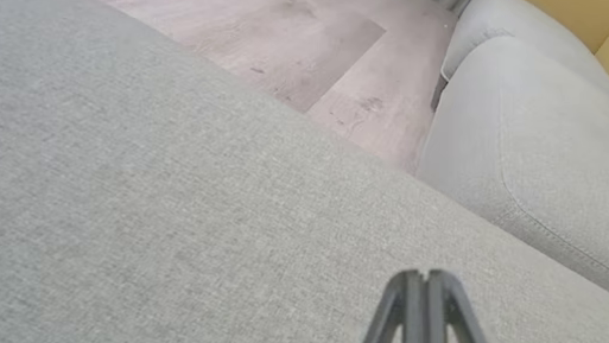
(1) Looking at this photo, what's the depth of the spot at pixel [436, 224]? Tell me briefly.
Solution: 36 centimeters or so.
(2) what depth is the spot at pixel [583, 7] at
Tell me briefly.
Solution: 250 centimeters, roughly.
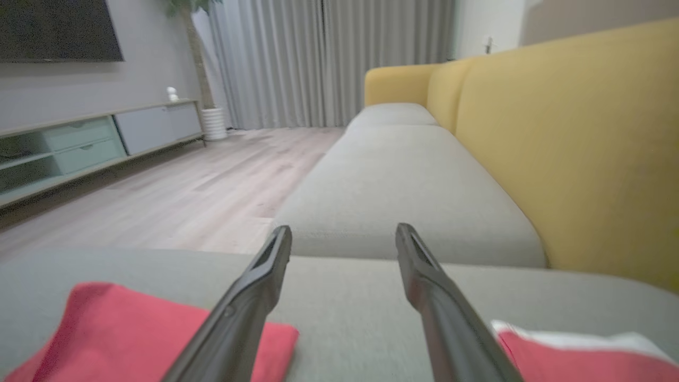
(3) Looking at this photo, what's the depth of the spot at pixel [310, 231]? Tell me briefly.
Solution: 52 centimeters or so.
(4) what depth is the spot at pixel [468, 131] at
Tell me briefly.
Solution: 110 centimeters, roughly.
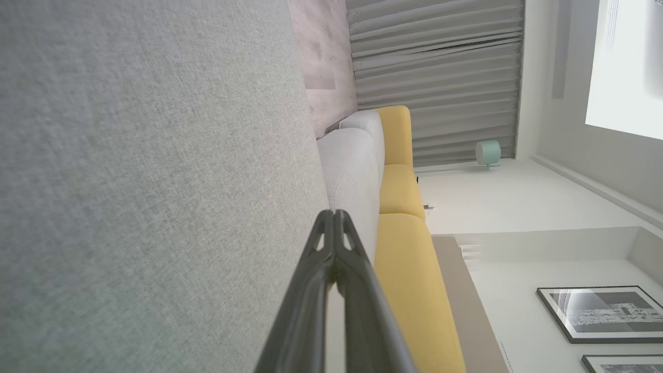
(5) Looking at this photo, what's the depth of the spot at pixel [395, 255]? Tell me briefly.
Solution: 130 centimeters or so.
(6) what depth is the spot at pixel [604, 300] at
Tell me briefly.
Solution: 143 centimeters, roughly.
